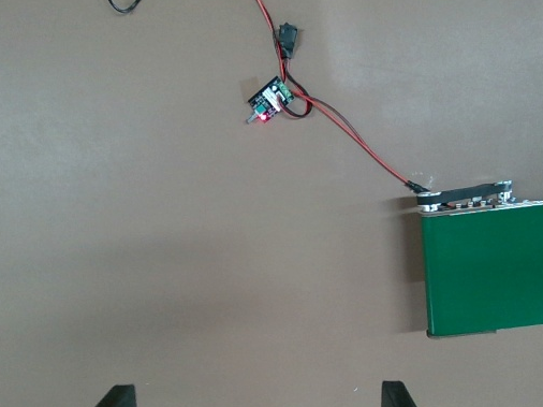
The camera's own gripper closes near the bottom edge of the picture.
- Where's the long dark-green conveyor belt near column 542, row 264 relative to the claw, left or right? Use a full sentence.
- Relative to the end effector, the long dark-green conveyor belt near column 542, row 264 falls on the right.
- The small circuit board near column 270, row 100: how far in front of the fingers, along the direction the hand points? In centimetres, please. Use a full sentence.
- The gripper's remaining advance to be level with the small circuit board near column 270, row 100 is 37.0 centimetres.
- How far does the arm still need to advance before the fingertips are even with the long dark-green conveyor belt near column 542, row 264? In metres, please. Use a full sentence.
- Measured along the approach axis, the fingertips are short of the long dark-green conveyor belt near column 542, row 264 by 0.325 metres.
